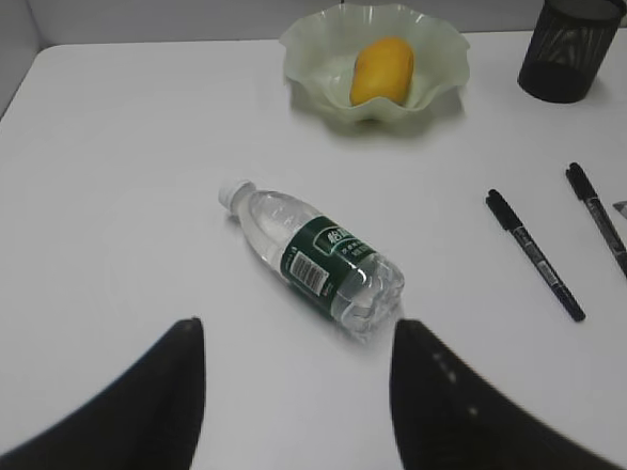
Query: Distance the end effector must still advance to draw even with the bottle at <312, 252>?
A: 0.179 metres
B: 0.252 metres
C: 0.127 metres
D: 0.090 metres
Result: B: 0.252 metres
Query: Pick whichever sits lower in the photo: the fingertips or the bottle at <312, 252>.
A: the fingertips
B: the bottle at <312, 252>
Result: A: the fingertips
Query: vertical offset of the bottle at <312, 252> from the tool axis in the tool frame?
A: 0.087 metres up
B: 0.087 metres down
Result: B: 0.087 metres down
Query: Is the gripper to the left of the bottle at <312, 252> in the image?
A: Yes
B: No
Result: A: Yes
